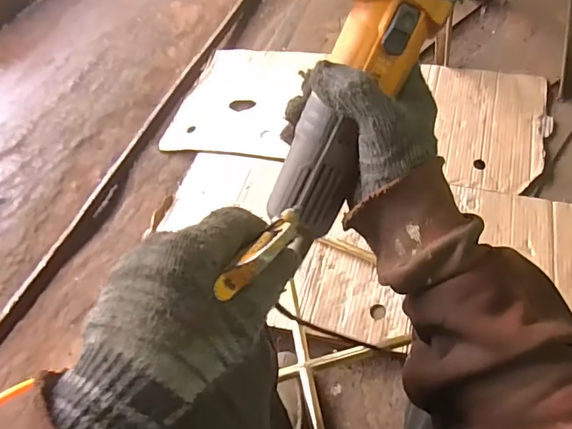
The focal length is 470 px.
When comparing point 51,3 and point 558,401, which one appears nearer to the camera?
point 558,401

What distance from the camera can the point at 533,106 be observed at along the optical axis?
2.880 feet

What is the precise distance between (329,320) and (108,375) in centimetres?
53.0

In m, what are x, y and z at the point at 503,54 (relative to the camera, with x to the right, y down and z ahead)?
(0.505, -0.372, 0.983)

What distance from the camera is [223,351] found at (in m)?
0.284

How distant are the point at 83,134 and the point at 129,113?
11.3 cm

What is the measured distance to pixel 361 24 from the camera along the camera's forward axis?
314mm

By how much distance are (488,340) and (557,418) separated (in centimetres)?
5.3

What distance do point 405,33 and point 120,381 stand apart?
0.267 meters

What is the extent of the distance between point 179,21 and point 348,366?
3.411 feet

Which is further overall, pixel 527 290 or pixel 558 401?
pixel 527 290

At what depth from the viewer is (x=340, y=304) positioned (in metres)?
0.779

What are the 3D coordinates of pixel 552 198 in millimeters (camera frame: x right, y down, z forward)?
(491, -29, 790)

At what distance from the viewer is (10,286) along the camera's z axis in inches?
39.41

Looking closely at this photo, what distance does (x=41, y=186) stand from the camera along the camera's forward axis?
1114 mm

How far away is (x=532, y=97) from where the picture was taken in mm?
889

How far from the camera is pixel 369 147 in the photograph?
309 millimetres

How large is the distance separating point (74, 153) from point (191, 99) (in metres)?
0.290

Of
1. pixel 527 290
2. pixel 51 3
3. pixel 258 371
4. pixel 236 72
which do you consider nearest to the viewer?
pixel 527 290

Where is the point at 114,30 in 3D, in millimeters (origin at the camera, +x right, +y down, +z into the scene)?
(-482, -540, 1399)

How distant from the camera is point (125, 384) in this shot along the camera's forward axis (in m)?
0.265

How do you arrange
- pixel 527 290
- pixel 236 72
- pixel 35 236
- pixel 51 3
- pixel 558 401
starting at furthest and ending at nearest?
pixel 51 3, pixel 236 72, pixel 35 236, pixel 527 290, pixel 558 401

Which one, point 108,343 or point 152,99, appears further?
point 152,99
